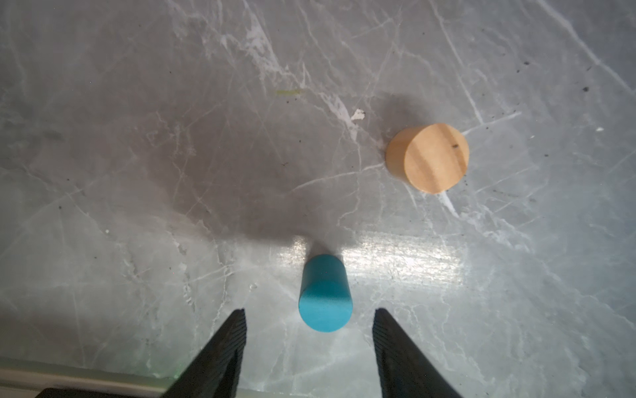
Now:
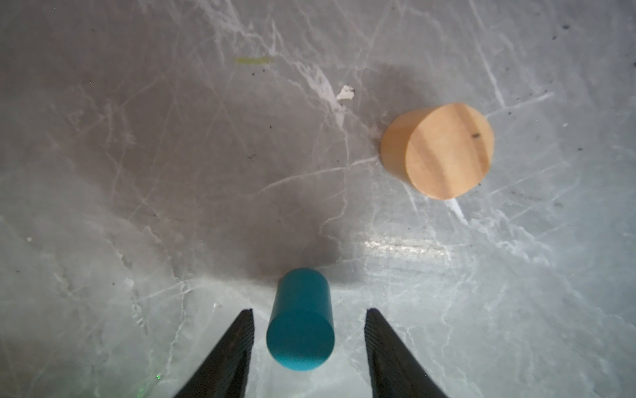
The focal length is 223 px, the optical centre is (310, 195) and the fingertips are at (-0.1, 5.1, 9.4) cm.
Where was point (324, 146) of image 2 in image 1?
[341, 155]
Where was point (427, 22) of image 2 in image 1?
[419, 62]
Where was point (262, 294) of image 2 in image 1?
[290, 276]
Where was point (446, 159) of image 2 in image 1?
[434, 163]
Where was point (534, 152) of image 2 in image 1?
[509, 158]
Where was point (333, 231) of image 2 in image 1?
[348, 223]
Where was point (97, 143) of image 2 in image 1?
[166, 155]
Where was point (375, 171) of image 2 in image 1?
[382, 174]
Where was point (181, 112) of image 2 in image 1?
[231, 131]
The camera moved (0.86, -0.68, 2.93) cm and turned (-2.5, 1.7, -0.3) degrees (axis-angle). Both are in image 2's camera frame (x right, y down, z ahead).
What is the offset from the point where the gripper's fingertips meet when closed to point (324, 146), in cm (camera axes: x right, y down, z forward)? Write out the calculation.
Match in image 1: (341, 155)
Lens distortion: small
With the camera's turn undone = (341, 155) rotated by (2.5, -1.7, 0.3) degrees = (335, 145)
Disparity in x = 335 - 324 = 11 px
Pixels from centre = 335 - 310 = 25 px
Depth = (focal length * move right - pixels from centre * move ahead) / disparity = (223 * 0.86 - 25 * 2.93) / 11 = (191.78 - 73.25) / 11 = 118.53 / 11 = 10.8 cm
Right of the camera: about 0.7 cm
Down from the camera: about -2.2 cm
From the fingertips = (right, down, depth) - fingertips = (0.7, -2.2, 10.8) - (-0.1, 5.1, 9.4) = (0.8, -7.3, 1.4) cm
Would closing now pinch that exact spot? no
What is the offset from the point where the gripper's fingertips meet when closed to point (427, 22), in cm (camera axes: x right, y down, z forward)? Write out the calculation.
Match in image 1: (419, 62)
Lens distortion: small
With the camera's turn undone = (419, 62) rotated by (2.5, -1.7, 0.3) degrees = (414, 51)
Disparity in y = 51 - 22 = 29 px
Pixels from centre = 51 - 195 = -144 px
Depth = (focal length * move down - pixels from centre * move ahead) / disparity = (223 * (-0.68) - (-144) * 2.93) / 29 = (-151.64 - (-421.92)) / 29 = 270.28 / 29 = 9.3 cm
Right of the camera: about 4.9 cm
Down from the camera: about -6.7 cm
From the fingertips = (right, down, depth) - fingertips = (4.9, -6.7, 9.3) - (-0.1, 5.1, 9.4) = (5.0, -11.8, -0.1) cm
Would closing now pinch that exact spot? no
